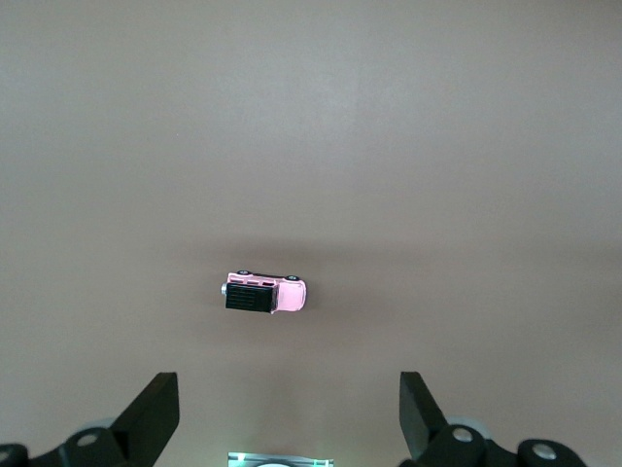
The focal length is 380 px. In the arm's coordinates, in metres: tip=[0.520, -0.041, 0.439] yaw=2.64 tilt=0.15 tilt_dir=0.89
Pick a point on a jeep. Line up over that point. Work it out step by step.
Jeep: pixel (266, 294)
Spot straight below the gripper: (314, 211)
Gap right in the picture ~ -0.073 m
Gap up in the picture ~ -0.116 m
Picture right, in the arm's axes = (cos(yaw), sin(yaw)) = (cos(2.64), sin(2.64)) = (-0.877, 0.481)
Picture up, in the arm's axes = (-sin(yaw), cos(yaw)) = (-0.481, -0.877)
Move = gap right * picture right + gap up * picture up = -0.073 * (-0.877, 0.481) + (-0.116) * (-0.481, -0.877) = (0.120, 0.067) m
New position = tip + move = (0.520, -0.041) + (0.120, 0.067) = (0.640, 0.026) m
Length of the move = sqrt(0.120**2 + 0.067**2) = 0.137 m
Lined up to begin with (within 0.02 m)? 0.137 >= 0.02, so no
